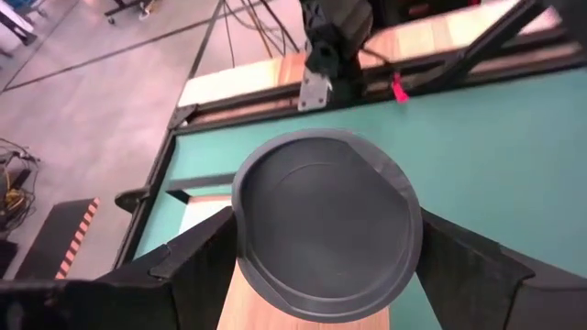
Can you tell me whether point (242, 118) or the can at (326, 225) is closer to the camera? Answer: Going with the can at (326, 225).
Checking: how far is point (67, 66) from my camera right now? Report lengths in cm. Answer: Somewhere near 368.6 centimetres.
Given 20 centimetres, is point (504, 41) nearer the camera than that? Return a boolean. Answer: false
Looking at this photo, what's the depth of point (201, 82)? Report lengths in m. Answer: It's about 0.678 metres away.
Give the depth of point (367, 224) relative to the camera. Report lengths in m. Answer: Point (367, 224) sits about 0.100 metres away.
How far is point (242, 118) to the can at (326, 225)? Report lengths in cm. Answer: Best guess: 46.7 centimetres.
